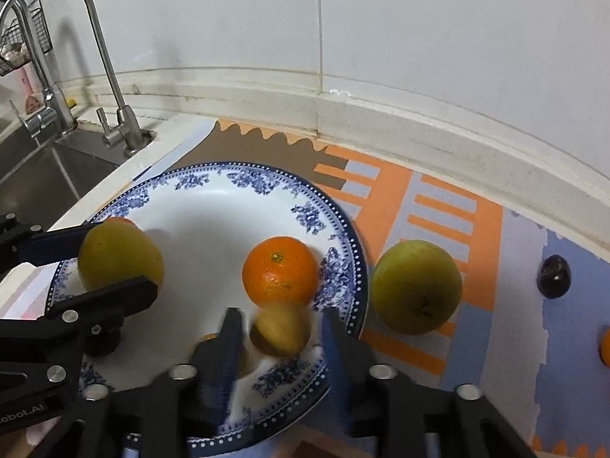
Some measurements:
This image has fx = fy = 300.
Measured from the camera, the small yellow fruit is 10.4 centimetres away.
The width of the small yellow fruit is 2.3 centimetres.
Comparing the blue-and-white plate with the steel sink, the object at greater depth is the steel sink.
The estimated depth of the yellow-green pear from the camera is 12.9 centimetres.
